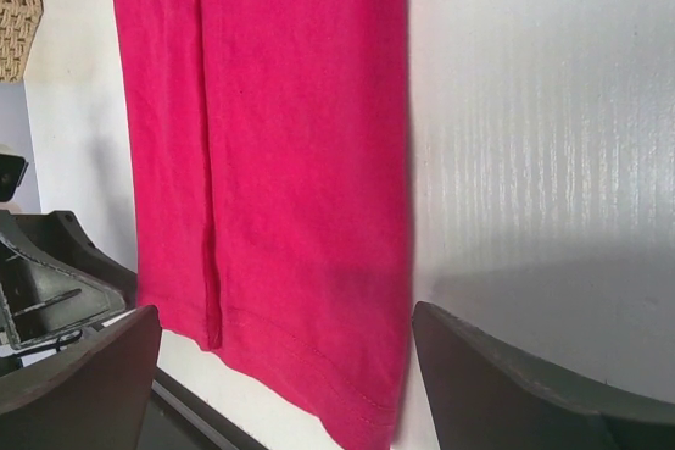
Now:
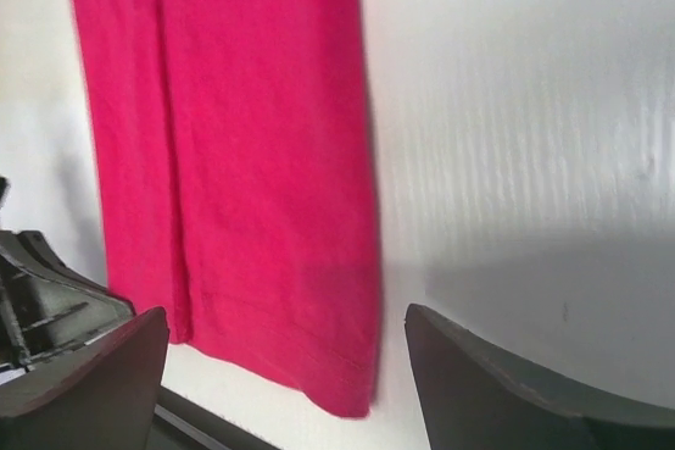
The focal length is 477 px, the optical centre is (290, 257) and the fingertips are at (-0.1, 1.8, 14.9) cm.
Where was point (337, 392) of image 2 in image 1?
[356, 430]
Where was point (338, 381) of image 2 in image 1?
[358, 419]
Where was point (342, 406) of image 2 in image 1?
[361, 446]
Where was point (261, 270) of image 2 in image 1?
[287, 291]
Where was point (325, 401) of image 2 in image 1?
[344, 438]
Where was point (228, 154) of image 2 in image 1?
[261, 170]
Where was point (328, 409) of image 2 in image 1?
[346, 447]
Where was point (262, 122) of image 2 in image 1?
[297, 141]
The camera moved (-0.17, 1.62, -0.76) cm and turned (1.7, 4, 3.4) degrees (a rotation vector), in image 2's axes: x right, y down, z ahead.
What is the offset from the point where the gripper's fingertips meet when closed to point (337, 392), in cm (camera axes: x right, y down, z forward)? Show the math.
In image 1: (356, 430)
Lens distortion: small
Without the rotation = (356, 430) rotated by (-1.7, -4, -3.4) degrees = (333, 441)
Disparity in y = 441 - 392 = 49 px
Pixels from centre = 441 - 257 = 184 px
Depth = (focal length * move down - pixels from centre * move ahead) / disparity = (477 * 1.62 - 184 * (-0.76)) / 49 = (772.74 - (-139.84)) / 49 = 912.58 / 49 = 18.6 cm
Right of the camera = (x - centre x) * depth / focal length = (337 - 290) * 18.6 / 477 = 1.8 cm
Down from the camera = (y - centre y) * depth / focal length = (392 - 257) * 18.6 / 477 = 5.3 cm
Offset = (right, down, depth) - fingertips = (1.8, 5.3, 18.6) - (-0.1, 1.8, 14.9) = (1.9, 3.5, 3.7) cm
Is that point where the fingertips would close? no
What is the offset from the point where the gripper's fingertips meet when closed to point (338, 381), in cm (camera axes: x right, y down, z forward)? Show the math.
In image 1: (358, 419)
Lens distortion: small
Without the rotation = (358, 419) rotated by (-1.7, -4, -3.4) degrees = (335, 430)
Disparity in y = 430 - 381 = 49 px
Pixels from centre = 430 - 257 = 173 px
Depth = (focal length * move down - pixels from centre * move ahead) / disparity = (477 * 1.62 - 173 * (-0.76)) / 49 = (772.74 - (-131.48)) / 49 = 904.22 / 49 = 18.5 cm
Right of the camera = (x - centre x) * depth / focal length = (338 - 290) * 18.5 / 477 = 1.9 cm
Down from the camera = (y - centre y) * depth / focal length = (381 - 257) * 18.5 / 477 = 4.8 cm
Offset = (right, down, depth) - fingertips = (1.9, 4.8, 18.5) - (-0.1, 1.8, 14.9) = (2.0, 3.0, 3.6) cm
Is that point where the fingertips would close? no
